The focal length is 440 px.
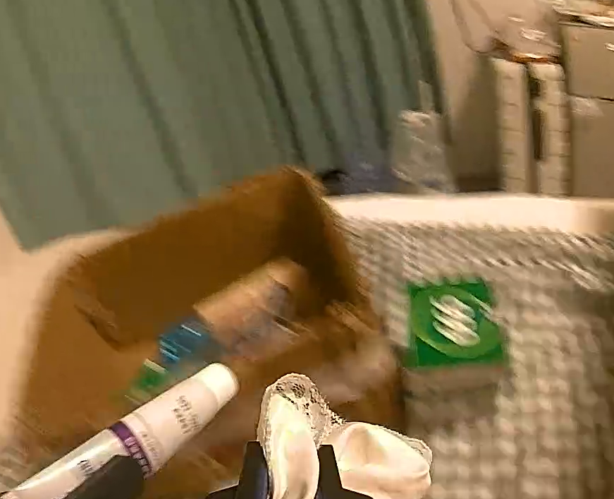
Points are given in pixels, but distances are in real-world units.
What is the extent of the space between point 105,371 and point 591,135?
1.85m

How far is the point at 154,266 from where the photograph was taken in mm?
414

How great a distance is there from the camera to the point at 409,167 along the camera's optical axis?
5.462ft

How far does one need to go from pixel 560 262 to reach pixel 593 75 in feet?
4.88

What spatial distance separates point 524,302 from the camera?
376 mm

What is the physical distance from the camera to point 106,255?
1.292 feet

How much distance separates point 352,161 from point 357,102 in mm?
283

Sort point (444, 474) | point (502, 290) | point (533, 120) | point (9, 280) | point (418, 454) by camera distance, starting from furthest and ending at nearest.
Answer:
point (533, 120) > point (9, 280) > point (502, 290) > point (444, 474) > point (418, 454)

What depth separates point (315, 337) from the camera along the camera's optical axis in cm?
23.7

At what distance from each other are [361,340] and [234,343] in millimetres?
157

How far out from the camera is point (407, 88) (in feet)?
6.00

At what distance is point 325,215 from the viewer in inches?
13.69

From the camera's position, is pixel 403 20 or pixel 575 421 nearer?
pixel 575 421

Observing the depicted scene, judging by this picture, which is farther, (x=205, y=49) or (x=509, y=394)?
(x=205, y=49)

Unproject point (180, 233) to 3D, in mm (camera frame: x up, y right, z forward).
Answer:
(18, -122, 411)

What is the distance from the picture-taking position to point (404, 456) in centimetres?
12.1

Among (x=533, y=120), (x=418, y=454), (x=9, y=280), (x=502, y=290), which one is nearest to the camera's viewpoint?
(x=418, y=454)

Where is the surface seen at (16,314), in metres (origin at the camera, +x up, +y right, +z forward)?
(-0.090, -0.516, 0.643)

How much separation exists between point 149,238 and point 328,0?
1.73 meters

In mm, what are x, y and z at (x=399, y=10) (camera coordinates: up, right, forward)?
(1043, 392, 1637)

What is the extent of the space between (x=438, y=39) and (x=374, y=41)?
27.1cm

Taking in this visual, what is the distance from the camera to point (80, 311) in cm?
39.2

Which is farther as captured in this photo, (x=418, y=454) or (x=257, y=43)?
(x=257, y=43)
